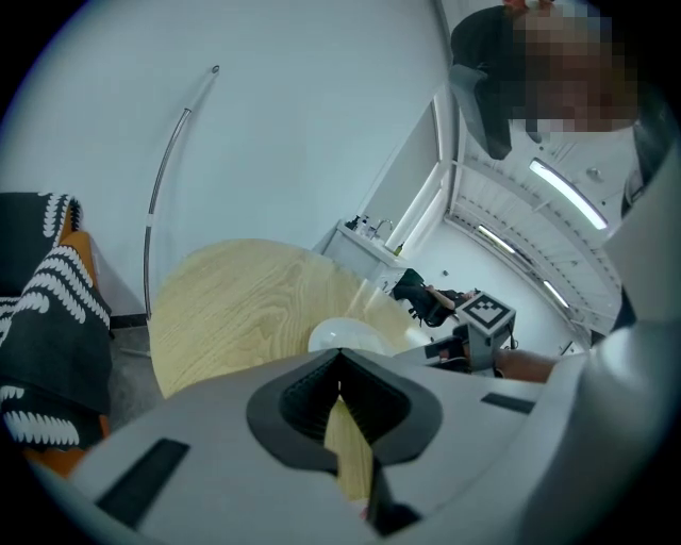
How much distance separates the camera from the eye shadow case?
not in the image
